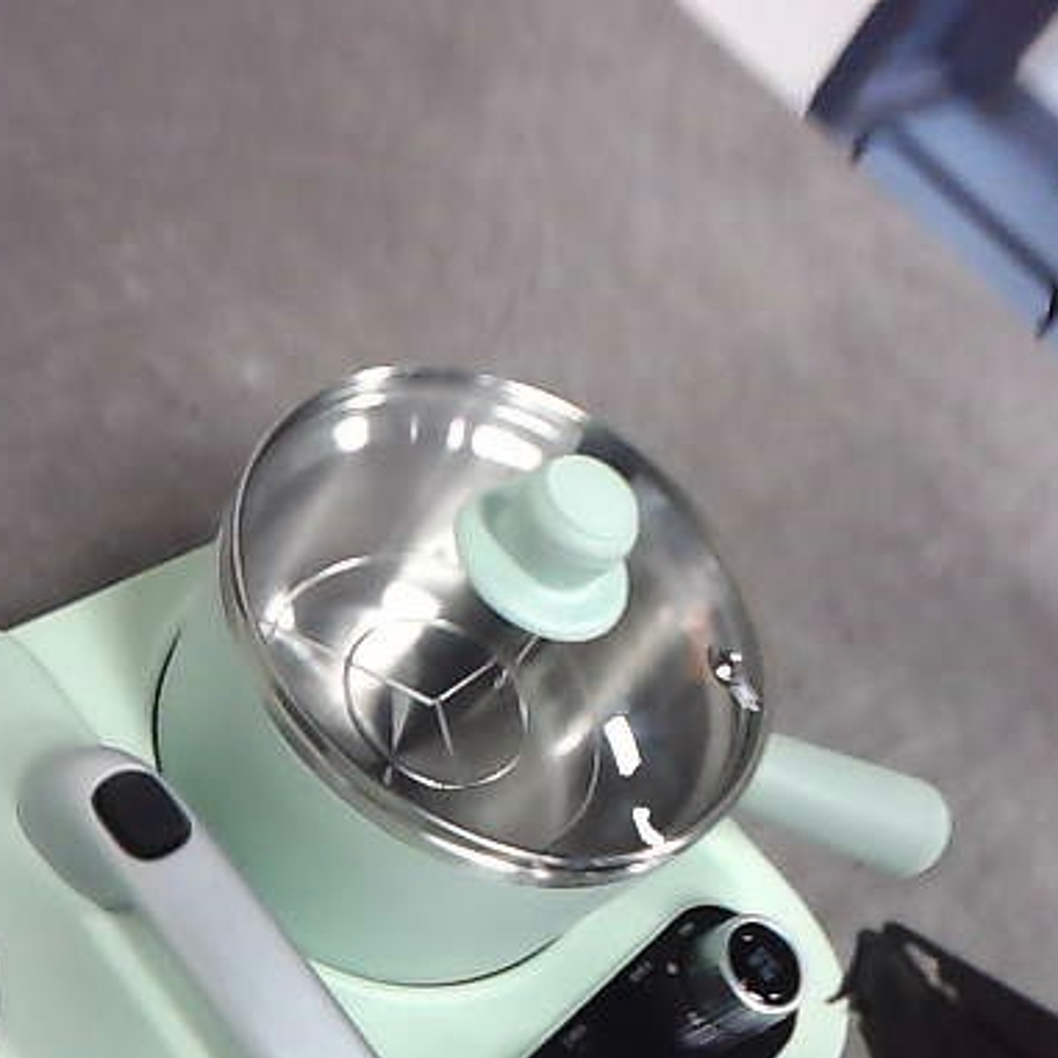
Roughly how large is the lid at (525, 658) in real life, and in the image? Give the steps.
True size ≈ 15.1 cm
Edges: (286, 419), (698, 831)
Size in the image = √((698 - 286)² + (831 - 419)²) = 583 px
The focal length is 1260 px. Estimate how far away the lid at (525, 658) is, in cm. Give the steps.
Depth = focal length · true size / size in the image = 1260 · 15.1 / 583 = 32.6 cm
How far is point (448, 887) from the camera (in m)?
0.306
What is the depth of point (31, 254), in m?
0.534
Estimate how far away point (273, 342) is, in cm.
56.2
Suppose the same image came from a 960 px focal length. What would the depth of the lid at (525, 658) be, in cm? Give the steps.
Depth = focal length · true size / size in the image = 960 · 15.1 / 583 = 24.9 cm
